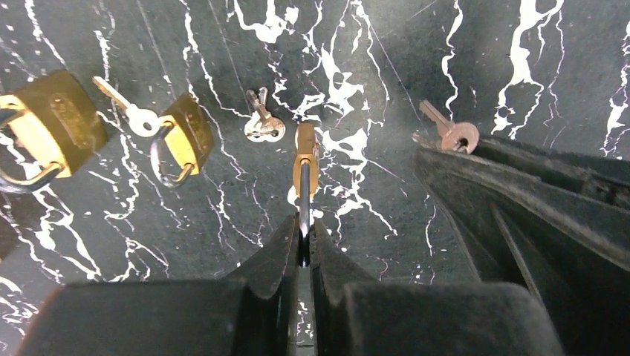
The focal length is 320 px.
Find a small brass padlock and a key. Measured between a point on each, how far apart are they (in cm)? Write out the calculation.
Small brass padlock: pixel (51, 118), depth ≈ 16.3 cm
Key: pixel (458, 133), depth ≈ 12.4 cm
Gap across the image ≈ 19.0 cm
Depth gap = 16.3 − 12.4 = 3.9 cm
Total distance = √(gap across the image² + depth gap²) = √(19.0² + 3.9²) = 19.4 cm
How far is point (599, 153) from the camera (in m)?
0.202
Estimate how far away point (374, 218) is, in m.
0.239
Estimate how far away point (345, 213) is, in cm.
23.7
